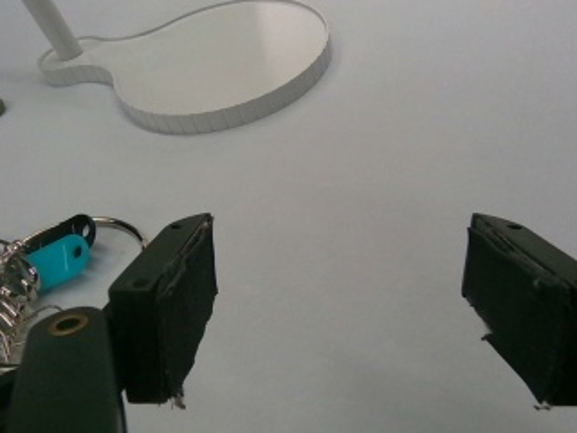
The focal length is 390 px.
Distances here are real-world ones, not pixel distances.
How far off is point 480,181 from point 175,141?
0.613ft

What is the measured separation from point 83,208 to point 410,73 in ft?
0.74

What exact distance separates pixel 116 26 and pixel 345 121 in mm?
295

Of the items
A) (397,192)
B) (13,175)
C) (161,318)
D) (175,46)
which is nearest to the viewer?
(161,318)

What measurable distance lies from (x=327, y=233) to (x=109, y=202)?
0.13 meters

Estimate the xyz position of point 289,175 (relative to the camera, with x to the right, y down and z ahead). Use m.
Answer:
(0.001, -0.023, 0.222)

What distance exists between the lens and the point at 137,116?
0.904 feet

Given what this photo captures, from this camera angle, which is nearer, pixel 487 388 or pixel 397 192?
pixel 487 388

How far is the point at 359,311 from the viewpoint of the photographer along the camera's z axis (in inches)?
6.49

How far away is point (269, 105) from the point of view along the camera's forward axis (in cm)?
25.8

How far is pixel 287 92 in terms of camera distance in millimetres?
260

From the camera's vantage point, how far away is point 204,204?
0.723 feet

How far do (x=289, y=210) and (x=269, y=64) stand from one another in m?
0.13

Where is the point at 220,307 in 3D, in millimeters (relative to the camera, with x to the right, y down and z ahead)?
(-30, 41, 179)

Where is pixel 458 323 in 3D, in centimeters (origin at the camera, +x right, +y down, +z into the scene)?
(6.8, 4.3, 15.4)

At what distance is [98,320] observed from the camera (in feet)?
0.21

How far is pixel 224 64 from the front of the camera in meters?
0.29

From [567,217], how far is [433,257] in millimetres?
65

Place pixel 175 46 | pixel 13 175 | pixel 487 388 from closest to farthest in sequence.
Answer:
pixel 487 388 < pixel 13 175 < pixel 175 46

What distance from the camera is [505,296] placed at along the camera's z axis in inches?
3.01

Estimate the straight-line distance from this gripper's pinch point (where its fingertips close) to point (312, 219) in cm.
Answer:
8.8

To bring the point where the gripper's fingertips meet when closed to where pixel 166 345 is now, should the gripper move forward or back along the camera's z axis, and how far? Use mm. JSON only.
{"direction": "back", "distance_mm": 44}

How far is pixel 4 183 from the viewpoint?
0.27 meters

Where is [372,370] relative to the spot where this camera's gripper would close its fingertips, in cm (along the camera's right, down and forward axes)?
(1.8, 5.3, 3.7)

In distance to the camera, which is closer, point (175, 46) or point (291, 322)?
point (291, 322)

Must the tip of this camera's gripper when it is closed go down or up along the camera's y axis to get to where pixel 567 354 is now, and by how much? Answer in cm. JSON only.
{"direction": "down", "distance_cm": 1.7}

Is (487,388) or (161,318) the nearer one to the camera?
(161,318)
